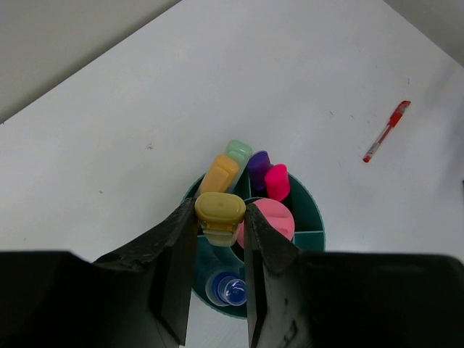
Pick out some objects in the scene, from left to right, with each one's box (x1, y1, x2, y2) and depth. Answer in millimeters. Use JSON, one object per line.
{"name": "green round organizer", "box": [183, 171, 325, 319], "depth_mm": 286}
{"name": "clear blue bottle", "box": [196, 248, 246, 307], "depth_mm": 222}
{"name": "light green highlighter", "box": [225, 140, 252, 192], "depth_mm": 252}
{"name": "pink round lid", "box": [237, 198, 295, 248], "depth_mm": 215}
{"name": "purple marker", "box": [246, 151, 271, 197], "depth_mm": 272}
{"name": "pink round lid", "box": [265, 164, 291, 202], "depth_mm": 268}
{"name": "red pen", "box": [362, 101, 411, 163], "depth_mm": 461}

